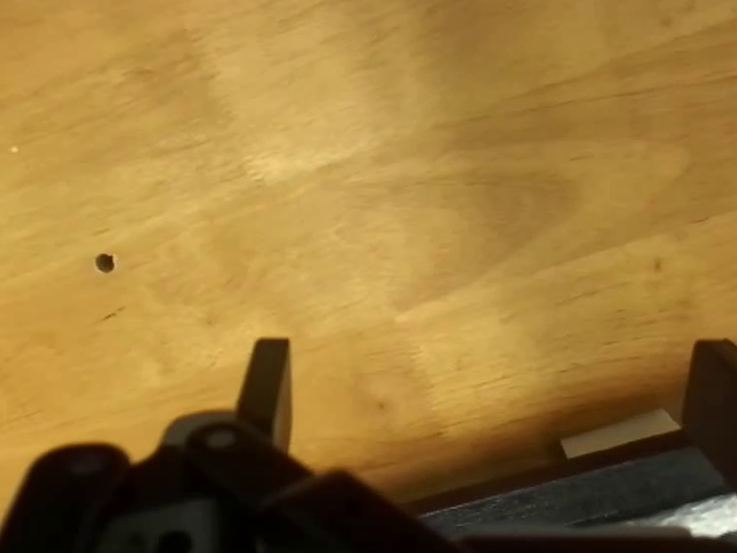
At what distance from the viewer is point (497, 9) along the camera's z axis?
30.0 cm

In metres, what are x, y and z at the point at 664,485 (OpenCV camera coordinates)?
(0.119, 0.084, 0.299)

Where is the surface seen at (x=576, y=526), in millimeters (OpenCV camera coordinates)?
(87, 104, 308)

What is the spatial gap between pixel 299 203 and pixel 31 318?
151mm

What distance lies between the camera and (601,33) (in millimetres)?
299

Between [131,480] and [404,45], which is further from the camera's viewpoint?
[404,45]

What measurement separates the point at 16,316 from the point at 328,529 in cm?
33.0

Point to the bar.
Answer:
(585,491)

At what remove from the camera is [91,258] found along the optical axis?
0.353m

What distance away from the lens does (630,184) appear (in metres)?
0.317

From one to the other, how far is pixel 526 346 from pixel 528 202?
0.223ft

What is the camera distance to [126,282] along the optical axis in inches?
14.00

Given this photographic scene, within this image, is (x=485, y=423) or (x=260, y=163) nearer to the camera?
(x=260, y=163)

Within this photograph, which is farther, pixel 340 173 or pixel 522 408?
pixel 522 408

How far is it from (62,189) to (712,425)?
295mm

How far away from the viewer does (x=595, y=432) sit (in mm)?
352

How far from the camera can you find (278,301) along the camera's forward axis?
13.81 inches

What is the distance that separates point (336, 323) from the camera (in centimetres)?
35.1
